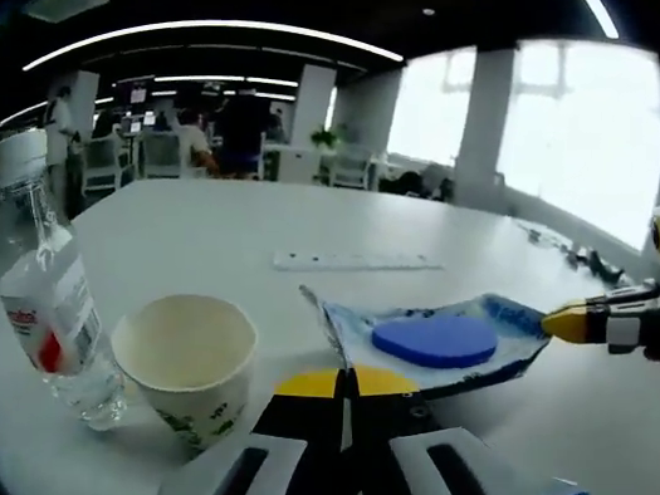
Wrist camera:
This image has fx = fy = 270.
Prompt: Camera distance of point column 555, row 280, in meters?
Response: Approximately 0.481 meters.

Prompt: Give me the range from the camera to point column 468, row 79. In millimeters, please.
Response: Somewhere near 2528 millimeters.

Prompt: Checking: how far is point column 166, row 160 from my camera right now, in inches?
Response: 76.1 inches, roughly.

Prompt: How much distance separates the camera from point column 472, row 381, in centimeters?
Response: About 13.0 centimeters.

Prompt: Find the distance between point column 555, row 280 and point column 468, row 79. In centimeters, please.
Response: Roughly 321.5 centimeters.

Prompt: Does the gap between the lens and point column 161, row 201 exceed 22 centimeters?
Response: Yes.

